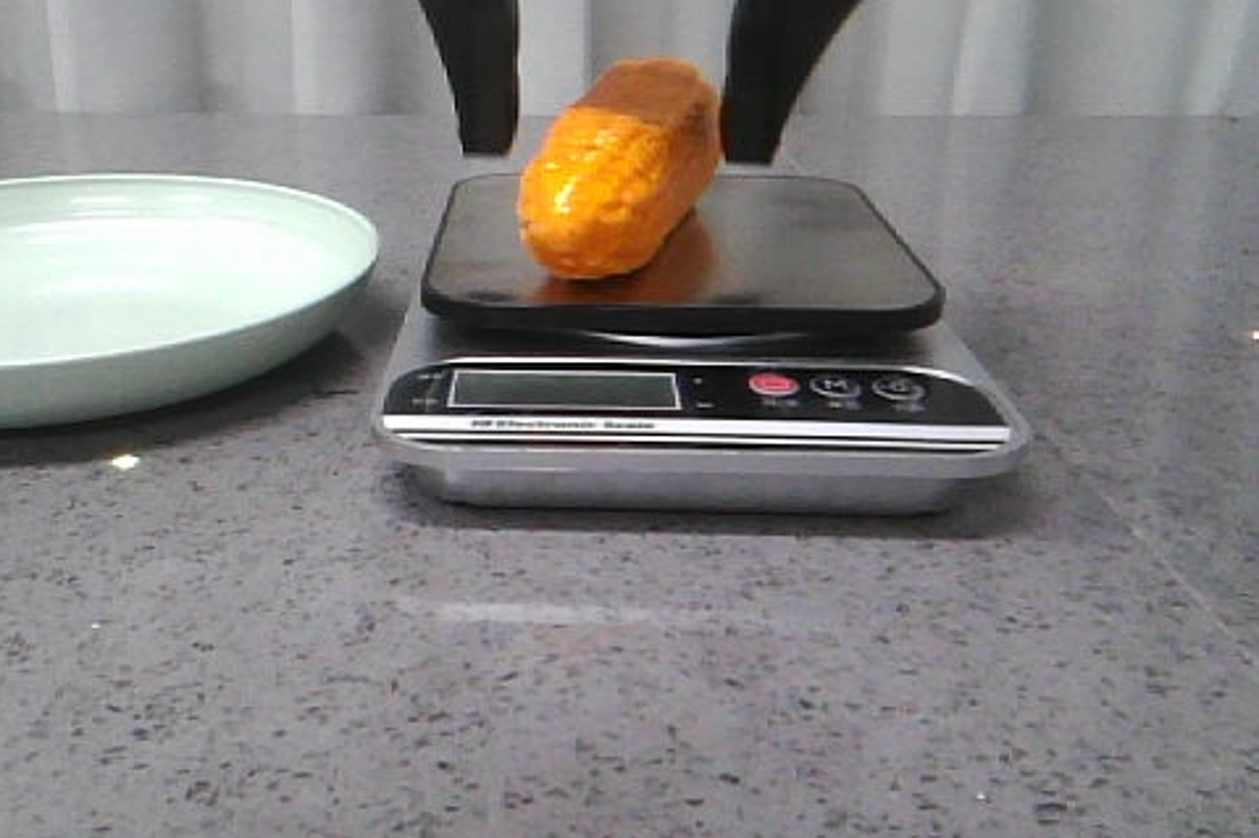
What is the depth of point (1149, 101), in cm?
80.9
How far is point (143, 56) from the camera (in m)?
0.767
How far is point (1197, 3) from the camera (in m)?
0.762
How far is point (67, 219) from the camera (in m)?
0.478
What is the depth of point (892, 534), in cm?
28.8
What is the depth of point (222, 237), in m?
0.471
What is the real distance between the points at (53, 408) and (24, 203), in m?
0.192
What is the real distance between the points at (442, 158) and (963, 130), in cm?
32.5
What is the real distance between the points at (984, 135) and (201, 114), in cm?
48.6
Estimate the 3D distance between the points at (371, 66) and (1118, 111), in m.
0.470
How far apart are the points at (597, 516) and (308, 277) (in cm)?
18.7
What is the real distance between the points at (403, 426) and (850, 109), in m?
0.616
